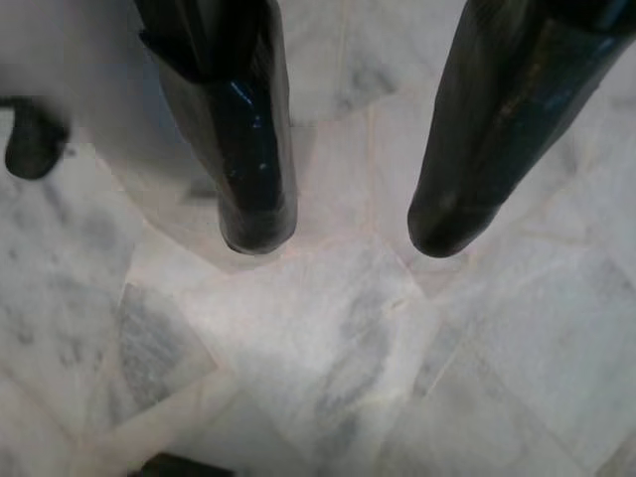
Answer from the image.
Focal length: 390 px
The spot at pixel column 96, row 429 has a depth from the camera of 59.0 cm.
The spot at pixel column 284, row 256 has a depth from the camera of 61.1 cm.
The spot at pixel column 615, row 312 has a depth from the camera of 66.7 cm.
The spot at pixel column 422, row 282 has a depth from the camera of 63.2 cm.
